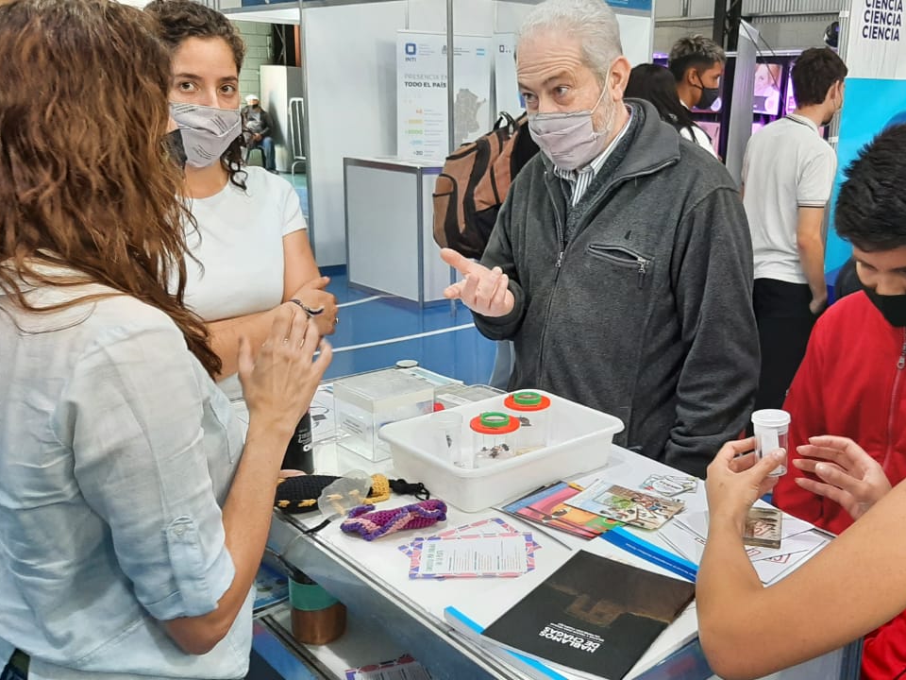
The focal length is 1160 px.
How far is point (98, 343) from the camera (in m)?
1.295
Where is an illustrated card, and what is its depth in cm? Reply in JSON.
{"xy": [627, 504], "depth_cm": 183.5}
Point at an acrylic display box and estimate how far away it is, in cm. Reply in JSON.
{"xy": [382, 405], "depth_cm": 205.3}
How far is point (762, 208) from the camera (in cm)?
383.5
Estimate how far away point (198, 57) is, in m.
2.224
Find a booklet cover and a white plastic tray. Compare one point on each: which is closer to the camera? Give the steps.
Booklet cover: pixel (593, 616), depth ≈ 154.6 cm
White plastic tray: pixel (510, 474), depth ≈ 182.5 cm
Comparison: 154.6 < 182.5
Closer: booklet cover
